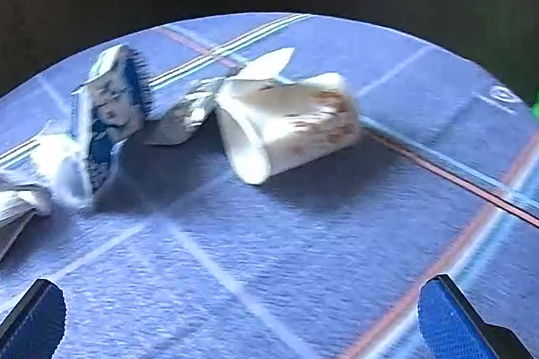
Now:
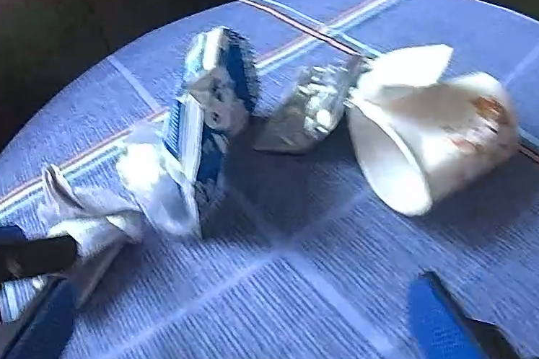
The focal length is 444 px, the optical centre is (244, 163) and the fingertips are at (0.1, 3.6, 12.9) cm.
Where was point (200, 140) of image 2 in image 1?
[90, 125]
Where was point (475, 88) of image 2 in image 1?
[322, 84]
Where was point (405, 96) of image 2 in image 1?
[254, 90]
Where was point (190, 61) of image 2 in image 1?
[93, 70]
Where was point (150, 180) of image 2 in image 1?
[55, 163]
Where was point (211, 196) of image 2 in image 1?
[105, 177]
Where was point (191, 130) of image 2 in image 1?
[82, 115]
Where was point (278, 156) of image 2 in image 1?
[163, 148]
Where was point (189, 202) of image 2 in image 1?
[84, 177]
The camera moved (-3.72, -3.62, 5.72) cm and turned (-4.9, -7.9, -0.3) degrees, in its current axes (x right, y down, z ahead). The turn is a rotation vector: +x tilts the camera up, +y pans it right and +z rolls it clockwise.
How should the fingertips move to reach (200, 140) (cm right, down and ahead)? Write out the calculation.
Match in image 1: (90, 125)
Lens distortion: small
With the camera's turn undone = (90, 125) rotated by (4.9, 7.9, 0.3) degrees = (155, 88)
Disparity in y = 88 − 140 = -52 px
Pixels from centre = 88 − 163 = -75 px
Depth = (focal length × move down − pixels from centre × move ahead) ÷ disparity = (444 × (-3.62) − (-75) × 5.72) ÷ (-52) = (-1607.28 − (-429)) ÷ (-52) = -1178.28 ÷ (-52) = 22.7 cm
Right of the camera = (x − centre x) × depth ÷ focal length = (200 − 244) × 22.7 ÷ 444 = -2.2 cm
Down from the camera = (y − centre y) × depth ÷ focal length = (140 − 163) × 22.7 ÷ 444 = -1.2 cm
Offset = (right, down, depth) − fingertips = (-2.2, -1.2, 22.7) − (0.1, 3.6, 12.9) = (-2.3, -4.8, 9.8) cm
Between the fingers? no
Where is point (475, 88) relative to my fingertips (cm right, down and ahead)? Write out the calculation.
Match in image 1: (322, 84)
Lens distortion: too large to triangulate
Depth ≈ 22.1 cm
Right of the camera ≈ 12.8 cm
Down from the camera ≈ -4.2 cm
Offset = (right, down, depth) − fingertips = (12.8, -4.2, 22.1) − (0.1, 3.6, 12.9) = (12.7, -7.8, 9.2) cm
Between the fingers? no
